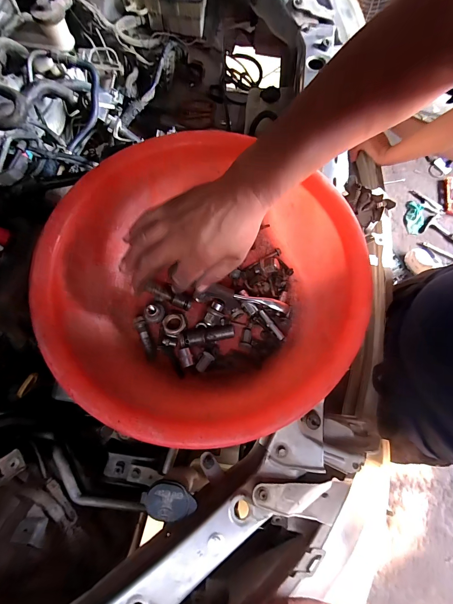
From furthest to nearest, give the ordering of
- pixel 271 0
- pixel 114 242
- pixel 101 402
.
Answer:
1. pixel 271 0
2. pixel 114 242
3. pixel 101 402

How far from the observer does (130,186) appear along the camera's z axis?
1.207 ft

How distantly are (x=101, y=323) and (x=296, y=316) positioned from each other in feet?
0.882

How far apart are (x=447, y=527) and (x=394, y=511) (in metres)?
0.254

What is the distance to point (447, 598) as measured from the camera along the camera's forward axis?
110.3 cm

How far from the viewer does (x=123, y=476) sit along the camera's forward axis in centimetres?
45.6

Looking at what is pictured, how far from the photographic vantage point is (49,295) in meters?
0.301

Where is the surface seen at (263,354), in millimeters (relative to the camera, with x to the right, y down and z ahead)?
(51, 72, 385)

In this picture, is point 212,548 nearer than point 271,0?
Yes

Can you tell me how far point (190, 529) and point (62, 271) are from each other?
33.0 cm

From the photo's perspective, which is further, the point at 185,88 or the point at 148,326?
the point at 185,88

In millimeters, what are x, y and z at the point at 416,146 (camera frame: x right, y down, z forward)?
(417, -342, 608)

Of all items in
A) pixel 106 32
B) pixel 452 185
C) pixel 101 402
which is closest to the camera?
pixel 101 402

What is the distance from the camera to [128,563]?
1.021 feet

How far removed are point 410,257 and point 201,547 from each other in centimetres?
164.3

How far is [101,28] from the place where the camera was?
0.636 meters

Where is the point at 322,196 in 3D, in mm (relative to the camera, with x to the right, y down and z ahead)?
(120, -132, 347)

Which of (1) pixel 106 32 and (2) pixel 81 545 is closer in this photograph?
(2) pixel 81 545

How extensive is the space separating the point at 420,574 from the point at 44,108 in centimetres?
204.5

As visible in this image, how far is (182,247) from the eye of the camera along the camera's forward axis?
0.969ft

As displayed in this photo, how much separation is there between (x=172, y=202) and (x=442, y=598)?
1766mm

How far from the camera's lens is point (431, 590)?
1.108 m

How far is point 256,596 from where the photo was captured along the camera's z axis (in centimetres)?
29.8
